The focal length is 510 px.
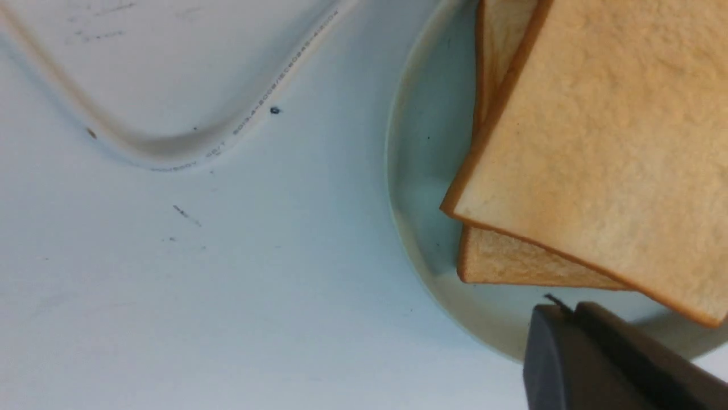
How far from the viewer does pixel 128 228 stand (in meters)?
0.230

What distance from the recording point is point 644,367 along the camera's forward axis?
3.57 inches

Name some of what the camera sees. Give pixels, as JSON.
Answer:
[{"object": "white cord", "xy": [188, 151]}]

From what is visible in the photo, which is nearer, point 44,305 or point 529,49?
point 529,49

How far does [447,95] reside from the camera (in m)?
0.222

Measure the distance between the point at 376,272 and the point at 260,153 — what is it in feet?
0.243

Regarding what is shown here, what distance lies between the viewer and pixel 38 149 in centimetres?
22.6

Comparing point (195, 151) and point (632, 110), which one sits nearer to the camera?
point (632, 110)

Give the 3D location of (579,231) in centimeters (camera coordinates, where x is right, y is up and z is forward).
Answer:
(8.1, -0.8, 19.6)

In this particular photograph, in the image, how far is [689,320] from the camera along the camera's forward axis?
22.7cm

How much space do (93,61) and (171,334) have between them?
0.409 feet

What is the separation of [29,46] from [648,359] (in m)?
0.253

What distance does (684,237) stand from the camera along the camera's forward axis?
19.7cm

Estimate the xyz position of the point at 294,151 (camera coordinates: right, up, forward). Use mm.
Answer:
(-32, 26, 226)

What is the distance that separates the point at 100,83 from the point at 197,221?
0.071 metres

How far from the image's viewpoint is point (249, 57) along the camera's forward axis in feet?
0.725

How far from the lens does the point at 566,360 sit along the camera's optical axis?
93 millimetres
